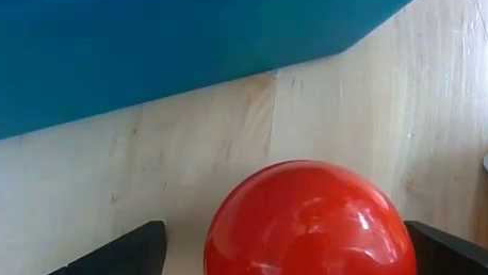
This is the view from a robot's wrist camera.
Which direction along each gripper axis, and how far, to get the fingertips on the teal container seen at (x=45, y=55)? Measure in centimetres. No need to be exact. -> left: 5 centimeters, up: 5 centimeters, back: 3 centimeters
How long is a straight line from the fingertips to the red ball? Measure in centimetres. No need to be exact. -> ~3 centimeters
